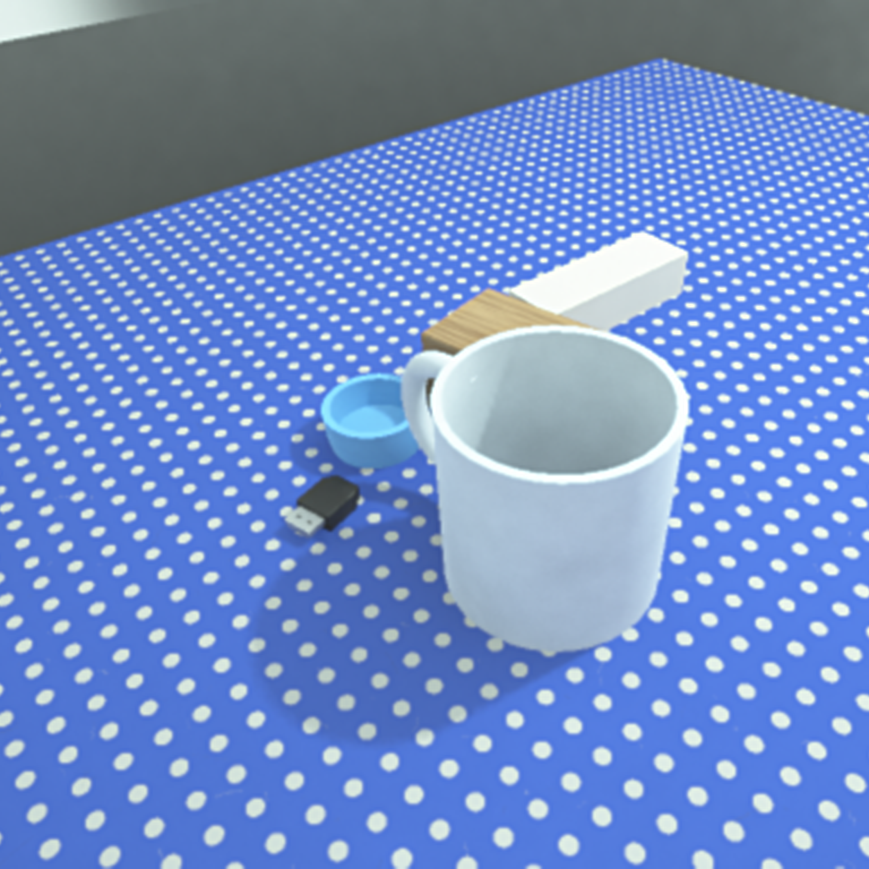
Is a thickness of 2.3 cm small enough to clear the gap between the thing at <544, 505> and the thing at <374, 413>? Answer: No
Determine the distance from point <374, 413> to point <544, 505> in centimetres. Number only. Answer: 16.5
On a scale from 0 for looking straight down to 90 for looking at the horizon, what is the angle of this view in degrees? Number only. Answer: 50
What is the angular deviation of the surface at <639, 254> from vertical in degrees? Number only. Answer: 90
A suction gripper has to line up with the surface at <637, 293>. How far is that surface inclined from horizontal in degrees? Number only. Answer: 90
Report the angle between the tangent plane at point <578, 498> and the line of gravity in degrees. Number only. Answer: 0
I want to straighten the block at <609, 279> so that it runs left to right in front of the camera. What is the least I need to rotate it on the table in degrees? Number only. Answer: 36
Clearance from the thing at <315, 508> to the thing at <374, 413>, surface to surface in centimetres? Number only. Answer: 1.4
